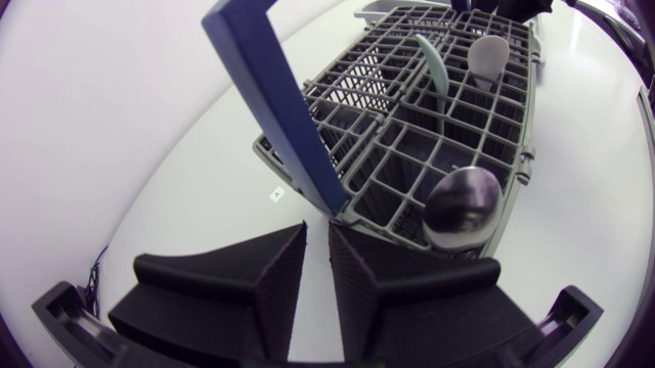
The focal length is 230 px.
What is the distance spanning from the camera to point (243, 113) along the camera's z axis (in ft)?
1.40

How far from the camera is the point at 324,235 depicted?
0.740 feet

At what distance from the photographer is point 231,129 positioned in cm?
41.3

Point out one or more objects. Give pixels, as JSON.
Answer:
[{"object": "blue handle", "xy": [276, 102]}, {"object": "steel spoon", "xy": [463, 208]}]

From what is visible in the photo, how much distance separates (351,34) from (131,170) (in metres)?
0.62

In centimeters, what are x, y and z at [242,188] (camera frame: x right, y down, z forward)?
(-10.6, 3.1, 31.1)

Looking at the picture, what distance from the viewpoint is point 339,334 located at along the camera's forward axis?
0.538 feet

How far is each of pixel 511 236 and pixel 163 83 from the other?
65.0 cm

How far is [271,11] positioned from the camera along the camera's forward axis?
52.3 cm

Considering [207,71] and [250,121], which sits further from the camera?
[207,71]

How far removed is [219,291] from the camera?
0.121ft

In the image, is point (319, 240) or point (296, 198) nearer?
point (319, 240)

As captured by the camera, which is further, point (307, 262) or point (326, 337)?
point (307, 262)

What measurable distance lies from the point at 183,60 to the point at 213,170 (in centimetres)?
29.6

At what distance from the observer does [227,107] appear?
472mm

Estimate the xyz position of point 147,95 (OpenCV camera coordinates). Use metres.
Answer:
(-0.389, -0.163, 0.409)

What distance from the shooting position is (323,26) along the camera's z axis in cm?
53.8

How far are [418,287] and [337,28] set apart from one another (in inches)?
23.20
